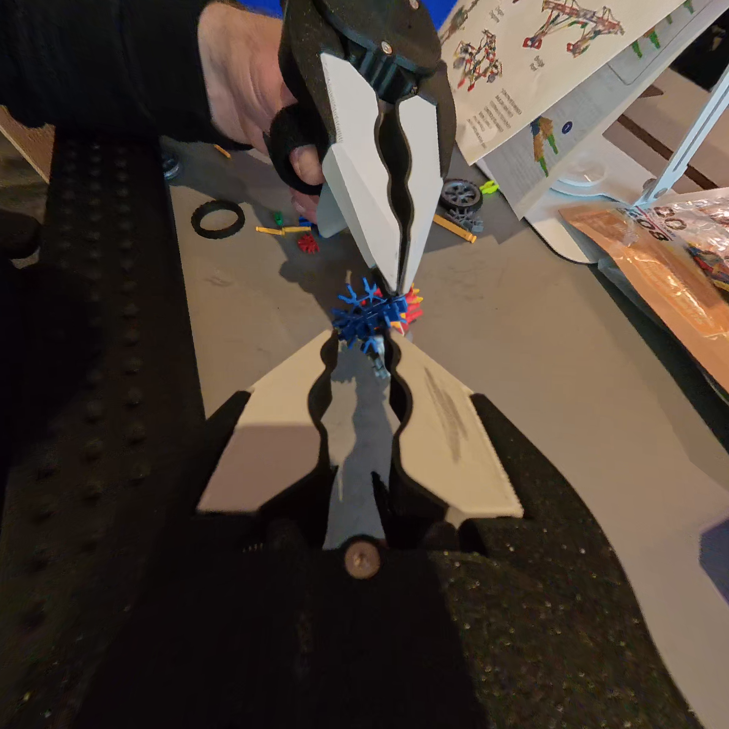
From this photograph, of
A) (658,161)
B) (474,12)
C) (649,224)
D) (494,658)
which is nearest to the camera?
(494,658)

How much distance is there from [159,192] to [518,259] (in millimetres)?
319

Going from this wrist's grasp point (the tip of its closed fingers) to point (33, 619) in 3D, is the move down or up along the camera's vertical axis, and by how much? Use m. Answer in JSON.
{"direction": "down", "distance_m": 0.125}

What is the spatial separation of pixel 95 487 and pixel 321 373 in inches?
5.78

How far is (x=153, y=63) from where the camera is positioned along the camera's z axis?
0.213 metres

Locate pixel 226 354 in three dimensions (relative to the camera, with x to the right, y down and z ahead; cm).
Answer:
(-9.8, -0.7, 21.7)

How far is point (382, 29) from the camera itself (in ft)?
0.459

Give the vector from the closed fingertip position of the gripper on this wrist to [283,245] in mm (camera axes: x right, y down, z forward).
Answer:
(-71, -90, 116)

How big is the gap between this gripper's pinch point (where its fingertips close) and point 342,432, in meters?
0.073

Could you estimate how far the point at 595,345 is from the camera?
0.229 m

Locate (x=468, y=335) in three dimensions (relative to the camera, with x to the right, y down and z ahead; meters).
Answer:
(0.079, -0.022, 0.231)

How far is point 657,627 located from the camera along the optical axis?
0.503 ft

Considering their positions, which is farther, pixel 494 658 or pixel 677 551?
pixel 677 551

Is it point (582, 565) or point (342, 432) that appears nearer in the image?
point (582, 565)

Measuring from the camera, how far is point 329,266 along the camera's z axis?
0.259 meters

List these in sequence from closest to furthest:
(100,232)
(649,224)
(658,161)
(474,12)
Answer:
(474,12), (100,232), (649,224), (658,161)

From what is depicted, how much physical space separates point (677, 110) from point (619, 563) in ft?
2.028

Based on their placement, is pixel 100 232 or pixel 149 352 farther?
pixel 100 232

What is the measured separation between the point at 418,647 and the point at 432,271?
252mm

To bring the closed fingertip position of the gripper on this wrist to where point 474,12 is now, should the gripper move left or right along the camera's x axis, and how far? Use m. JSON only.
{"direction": "right", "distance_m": 0.075}

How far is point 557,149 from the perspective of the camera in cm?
21.6

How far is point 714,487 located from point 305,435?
25.6 cm

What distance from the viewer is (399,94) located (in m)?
0.155

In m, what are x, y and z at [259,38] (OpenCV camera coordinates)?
(-0.061, -0.189, 0.177)

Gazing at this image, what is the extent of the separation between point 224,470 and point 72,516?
14.6 centimetres

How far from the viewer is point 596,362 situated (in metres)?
0.222

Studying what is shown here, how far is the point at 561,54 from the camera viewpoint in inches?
6.56
